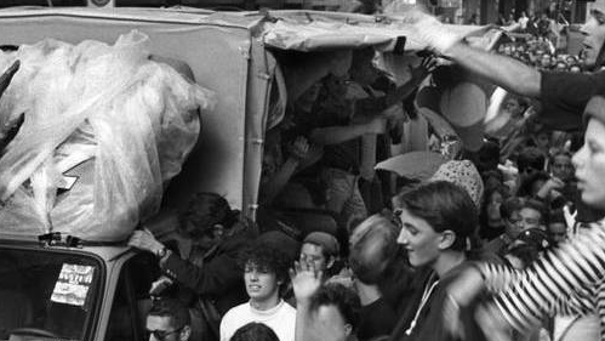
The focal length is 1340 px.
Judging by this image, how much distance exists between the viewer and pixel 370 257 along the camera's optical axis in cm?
492

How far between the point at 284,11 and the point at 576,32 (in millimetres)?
15162

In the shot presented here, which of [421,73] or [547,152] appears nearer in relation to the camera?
[421,73]

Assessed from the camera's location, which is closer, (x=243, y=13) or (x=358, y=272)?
(x=358, y=272)

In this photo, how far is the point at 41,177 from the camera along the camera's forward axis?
5.81 metres

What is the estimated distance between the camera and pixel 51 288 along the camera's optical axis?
18.4 ft

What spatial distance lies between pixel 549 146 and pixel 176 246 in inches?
305

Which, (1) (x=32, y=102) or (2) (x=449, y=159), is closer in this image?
(1) (x=32, y=102)

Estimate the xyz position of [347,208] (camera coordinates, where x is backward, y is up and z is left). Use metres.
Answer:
(-9.38, -0.26, -0.31)

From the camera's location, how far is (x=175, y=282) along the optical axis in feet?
20.1

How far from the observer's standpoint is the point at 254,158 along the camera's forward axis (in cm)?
691

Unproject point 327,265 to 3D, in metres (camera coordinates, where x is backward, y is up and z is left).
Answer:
(-6.70, -0.47, -0.13)

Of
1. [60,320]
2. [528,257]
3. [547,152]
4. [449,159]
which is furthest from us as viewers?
[547,152]

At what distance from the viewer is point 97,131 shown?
5.98 m

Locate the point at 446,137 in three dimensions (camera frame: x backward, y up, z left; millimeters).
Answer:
(-10316, 252, -1111)

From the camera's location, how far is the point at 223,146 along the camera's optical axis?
6.91 m

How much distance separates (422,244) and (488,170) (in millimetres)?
7853

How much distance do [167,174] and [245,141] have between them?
66 cm

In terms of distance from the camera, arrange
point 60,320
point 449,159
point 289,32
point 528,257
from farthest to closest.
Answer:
point 449,159 → point 289,32 → point 60,320 → point 528,257

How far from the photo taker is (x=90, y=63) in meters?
6.44

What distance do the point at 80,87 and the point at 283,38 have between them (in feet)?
4.58

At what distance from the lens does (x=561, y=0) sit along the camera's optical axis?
5273cm

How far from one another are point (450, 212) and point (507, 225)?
543cm
